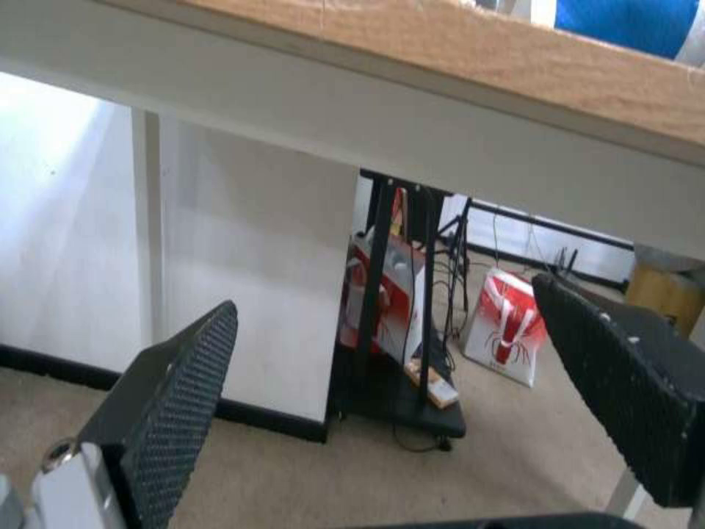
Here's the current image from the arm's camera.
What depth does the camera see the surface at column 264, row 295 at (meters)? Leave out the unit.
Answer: 0.890
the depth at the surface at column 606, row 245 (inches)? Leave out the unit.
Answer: 112.7
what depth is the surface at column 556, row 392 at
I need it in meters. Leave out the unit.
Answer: 1.496
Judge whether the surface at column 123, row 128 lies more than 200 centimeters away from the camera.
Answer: no
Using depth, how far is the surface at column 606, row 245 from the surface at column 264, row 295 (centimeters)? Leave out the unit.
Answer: 300.1
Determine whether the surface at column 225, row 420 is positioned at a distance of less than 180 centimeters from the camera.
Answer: yes
